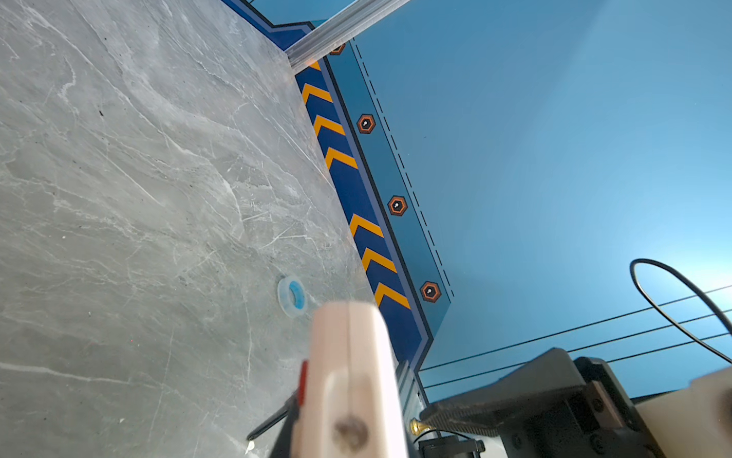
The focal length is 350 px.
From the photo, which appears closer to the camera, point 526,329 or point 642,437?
point 642,437

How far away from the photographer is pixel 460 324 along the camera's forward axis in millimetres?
788

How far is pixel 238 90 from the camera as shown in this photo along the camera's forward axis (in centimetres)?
51.8

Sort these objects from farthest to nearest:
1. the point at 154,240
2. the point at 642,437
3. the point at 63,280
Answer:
the point at 154,240 > the point at 63,280 > the point at 642,437

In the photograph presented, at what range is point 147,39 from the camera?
1.206 feet

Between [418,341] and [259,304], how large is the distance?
1.670 feet

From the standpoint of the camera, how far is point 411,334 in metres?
0.815

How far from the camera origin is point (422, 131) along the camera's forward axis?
785 mm

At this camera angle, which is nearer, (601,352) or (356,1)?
(601,352)

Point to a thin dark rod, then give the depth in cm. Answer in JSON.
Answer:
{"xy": [263, 428], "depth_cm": 33.6}

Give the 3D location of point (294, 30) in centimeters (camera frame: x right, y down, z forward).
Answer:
(-16.8, -42.8, 77.3)

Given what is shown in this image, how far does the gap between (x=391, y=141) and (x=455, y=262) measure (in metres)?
0.295

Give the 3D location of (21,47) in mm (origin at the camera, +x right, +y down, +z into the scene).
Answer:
(-259, -128, 239)

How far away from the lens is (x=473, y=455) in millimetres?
445

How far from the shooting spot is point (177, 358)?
276 mm

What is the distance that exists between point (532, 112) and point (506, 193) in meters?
0.160

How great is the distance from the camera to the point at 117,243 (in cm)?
26.0

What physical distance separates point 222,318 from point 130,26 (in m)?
0.307

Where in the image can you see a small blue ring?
[292,295]
